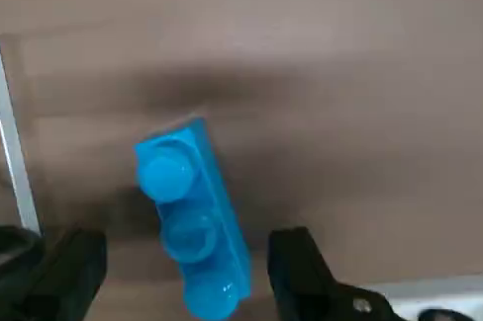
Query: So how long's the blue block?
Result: 9.3 cm
